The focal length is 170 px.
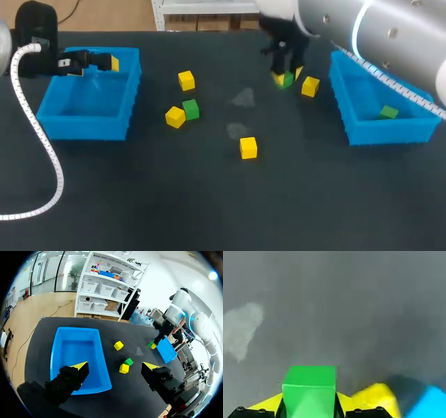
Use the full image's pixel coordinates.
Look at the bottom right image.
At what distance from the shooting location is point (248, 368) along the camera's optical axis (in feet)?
0.475

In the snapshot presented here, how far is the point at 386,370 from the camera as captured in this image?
14.9cm

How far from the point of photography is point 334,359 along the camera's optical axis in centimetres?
14.6

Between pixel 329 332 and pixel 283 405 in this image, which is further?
pixel 329 332

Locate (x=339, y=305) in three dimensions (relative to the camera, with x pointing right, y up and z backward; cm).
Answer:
(0.5, 2.5, -13.9)

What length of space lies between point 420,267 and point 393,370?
3.99 inches

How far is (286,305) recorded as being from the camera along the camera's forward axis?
138mm

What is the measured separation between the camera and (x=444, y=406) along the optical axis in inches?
4.59

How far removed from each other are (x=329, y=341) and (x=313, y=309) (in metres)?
0.030

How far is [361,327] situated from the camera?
0.468 feet

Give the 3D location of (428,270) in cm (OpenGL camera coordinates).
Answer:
(9.3, 6.2, -13.7)

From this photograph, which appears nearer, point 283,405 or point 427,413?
point 283,405

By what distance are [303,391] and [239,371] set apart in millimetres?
86

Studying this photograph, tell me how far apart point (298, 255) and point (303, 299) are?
4.0 cm

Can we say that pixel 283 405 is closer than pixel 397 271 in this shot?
Yes

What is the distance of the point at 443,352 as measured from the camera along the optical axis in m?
0.149

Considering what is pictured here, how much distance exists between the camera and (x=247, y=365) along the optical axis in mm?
144
